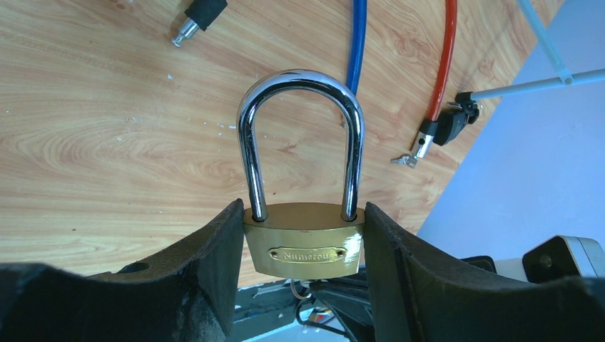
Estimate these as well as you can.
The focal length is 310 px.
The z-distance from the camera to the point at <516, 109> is 67.1 centimetres.
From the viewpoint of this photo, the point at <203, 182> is 28.8 centimetres away.
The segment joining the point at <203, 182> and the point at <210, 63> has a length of 10.9 centimetres.
